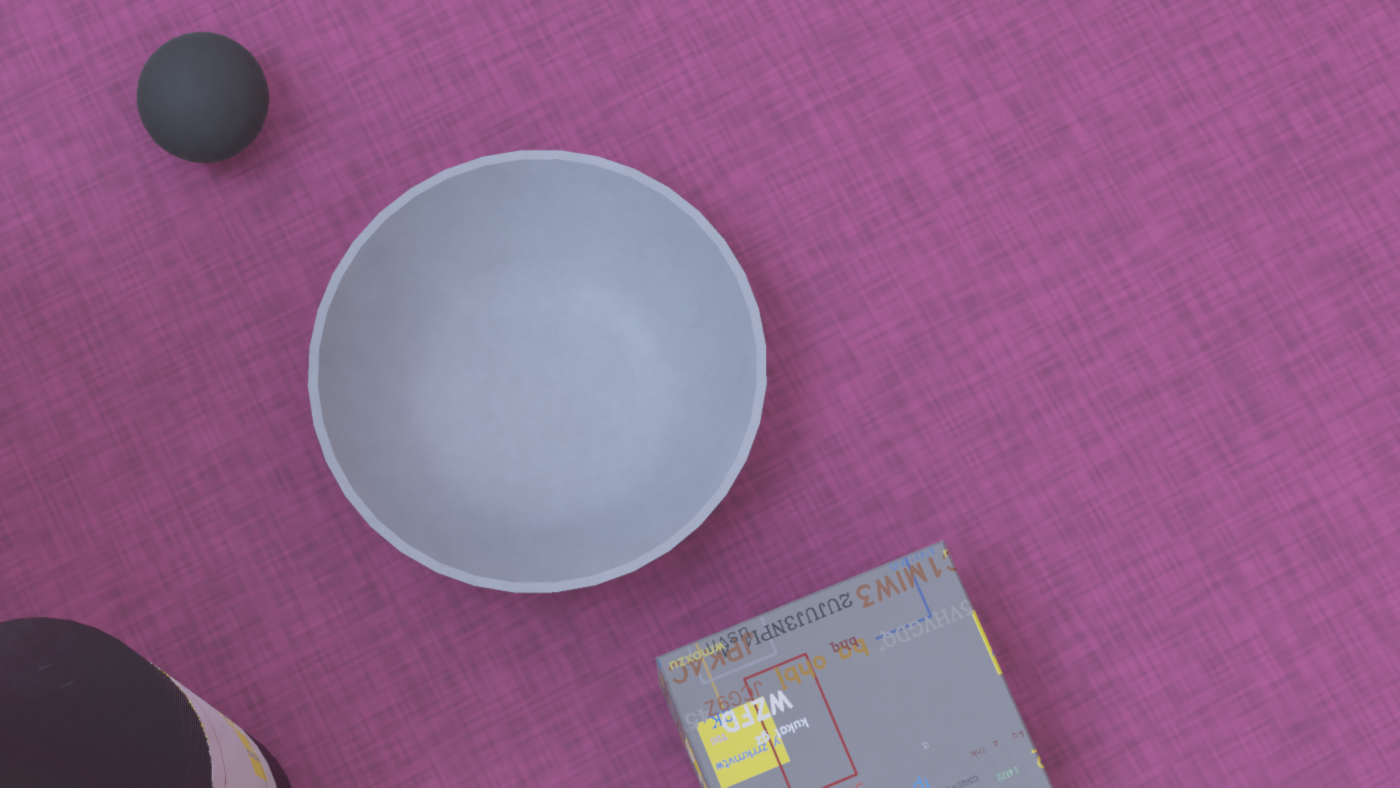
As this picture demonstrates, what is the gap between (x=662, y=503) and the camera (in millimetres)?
823

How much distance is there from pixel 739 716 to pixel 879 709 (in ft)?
0.136

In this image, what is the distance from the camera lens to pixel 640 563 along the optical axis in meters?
0.794

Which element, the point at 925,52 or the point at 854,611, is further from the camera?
the point at 925,52

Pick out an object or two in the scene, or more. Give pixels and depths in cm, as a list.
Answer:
- bowl (537,371): 84.9 cm

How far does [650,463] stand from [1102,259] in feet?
0.542

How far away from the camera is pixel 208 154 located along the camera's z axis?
847mm

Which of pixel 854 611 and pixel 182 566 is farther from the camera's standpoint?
pixel 182 566

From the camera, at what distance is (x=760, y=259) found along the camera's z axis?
863 millimetres

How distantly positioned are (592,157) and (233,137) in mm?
118

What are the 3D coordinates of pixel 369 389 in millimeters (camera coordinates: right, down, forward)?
(-105, -1, 832)

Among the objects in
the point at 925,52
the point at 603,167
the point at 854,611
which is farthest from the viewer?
the point at 925,52

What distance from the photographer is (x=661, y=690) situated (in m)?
0.826

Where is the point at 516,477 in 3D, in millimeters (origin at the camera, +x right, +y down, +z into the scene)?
(-59, 27, 841)

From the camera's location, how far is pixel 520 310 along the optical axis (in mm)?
855

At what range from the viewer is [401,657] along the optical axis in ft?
2.724

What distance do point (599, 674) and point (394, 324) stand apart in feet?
0.428

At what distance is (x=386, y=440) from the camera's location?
83.1 cm
